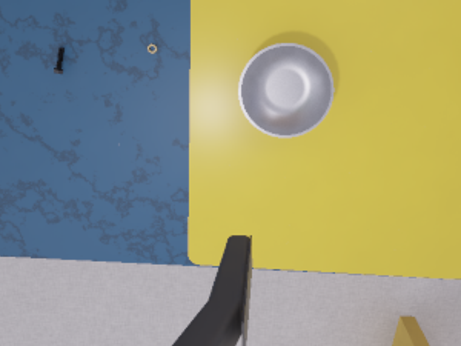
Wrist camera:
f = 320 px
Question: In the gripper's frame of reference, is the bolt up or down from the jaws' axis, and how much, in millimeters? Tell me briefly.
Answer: Jog 42 mm up.

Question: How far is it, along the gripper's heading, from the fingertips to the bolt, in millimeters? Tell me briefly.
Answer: 292 mm forward.

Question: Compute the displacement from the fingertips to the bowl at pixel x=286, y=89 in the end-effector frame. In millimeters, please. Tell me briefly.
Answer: 11 mm to the left, 6 mm up and 300 mm forward.

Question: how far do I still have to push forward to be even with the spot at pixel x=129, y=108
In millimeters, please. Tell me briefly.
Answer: About 301 mm.

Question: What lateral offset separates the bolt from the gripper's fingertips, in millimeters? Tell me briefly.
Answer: Something like 276 mm to the left.

